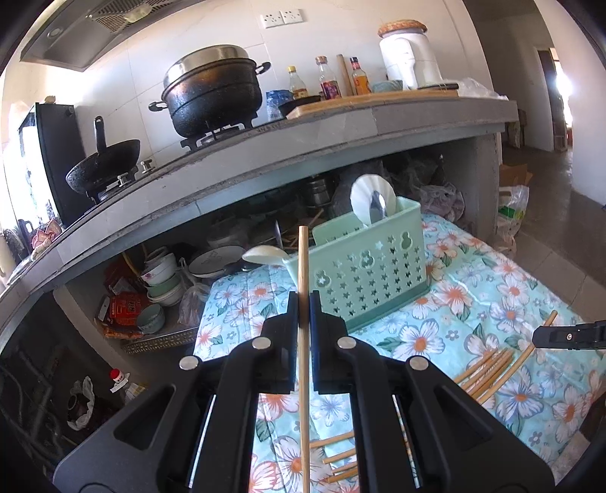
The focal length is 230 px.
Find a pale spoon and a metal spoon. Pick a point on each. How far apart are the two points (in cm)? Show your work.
Pale spoon: at (263, 255), depth ~ 25.9 cm
Metal spoon: at (378, 206), depth ~ 27.5 cm
Offset across the image ~ 14.8 cm
Depth offset = 27.5 - 25.9 = 1.6 cm
Straight-line distance = sqrt(offset across the image**2 + depth offset**2) = sqrt(14.8**2 + 1.6**2) = 14.9 cm
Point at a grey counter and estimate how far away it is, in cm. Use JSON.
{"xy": [265, 151], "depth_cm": 36.7}
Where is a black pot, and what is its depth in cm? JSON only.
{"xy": [214, 91], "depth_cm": 43.9}
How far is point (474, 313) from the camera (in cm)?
24.6
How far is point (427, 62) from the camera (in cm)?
59.1
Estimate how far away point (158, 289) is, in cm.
65.8
